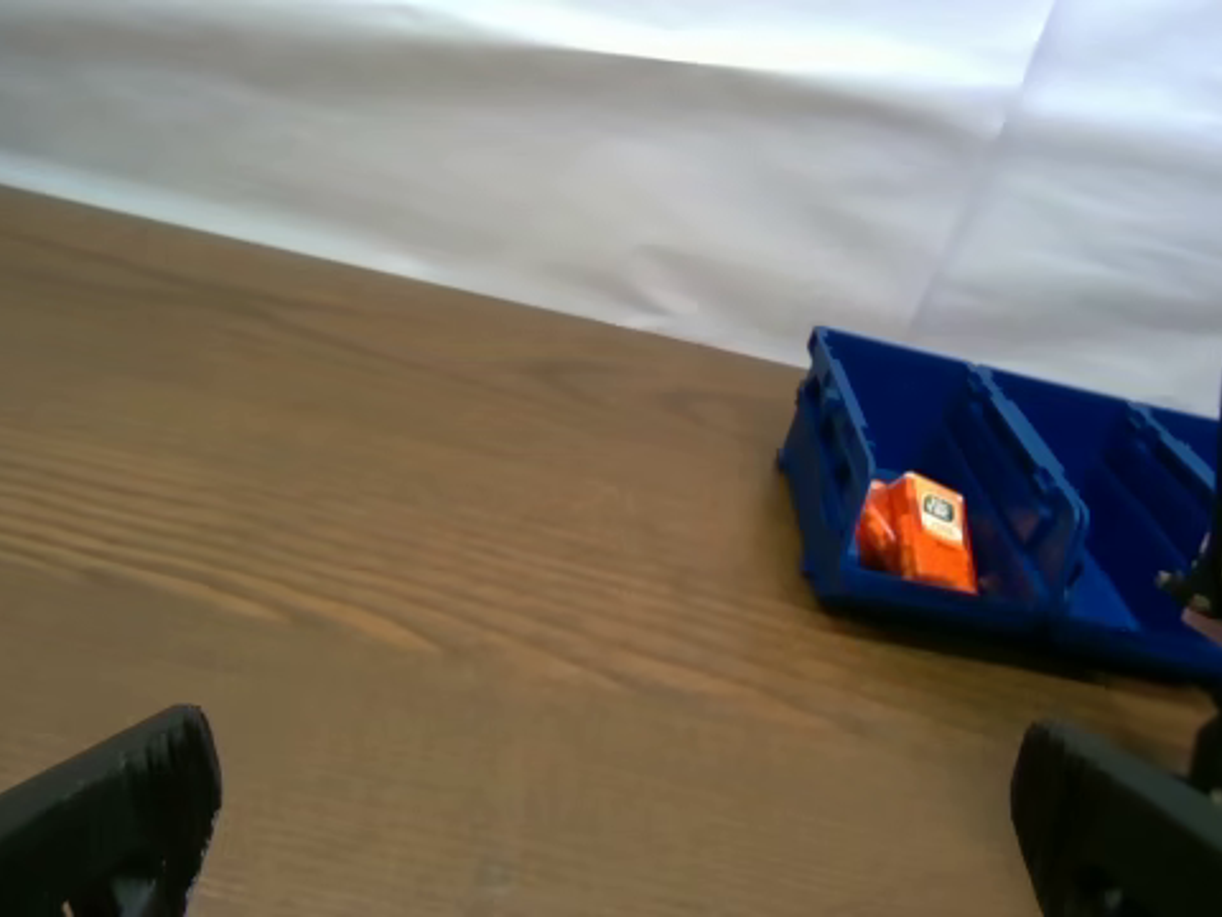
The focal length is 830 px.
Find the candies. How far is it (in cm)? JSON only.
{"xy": [920, 533], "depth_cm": 38.3}
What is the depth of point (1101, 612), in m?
0.432
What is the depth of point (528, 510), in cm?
40.9
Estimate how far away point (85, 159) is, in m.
0.588
